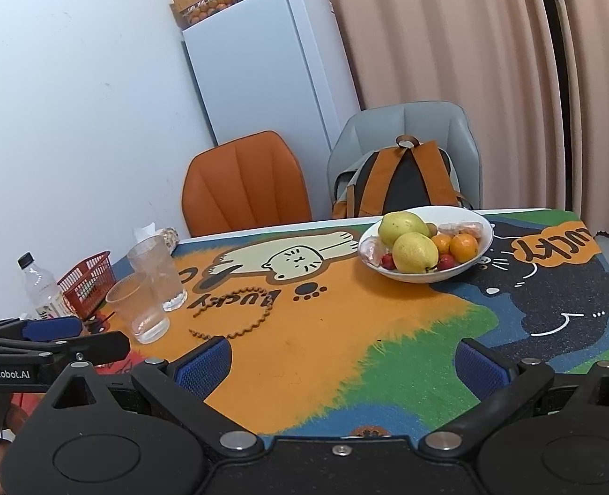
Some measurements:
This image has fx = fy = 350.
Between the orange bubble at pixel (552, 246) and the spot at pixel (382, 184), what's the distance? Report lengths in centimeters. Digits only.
52.2
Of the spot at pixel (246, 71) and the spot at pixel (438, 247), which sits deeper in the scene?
spot at pixel (246, 71)
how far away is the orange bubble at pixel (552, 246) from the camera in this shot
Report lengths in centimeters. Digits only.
43.1
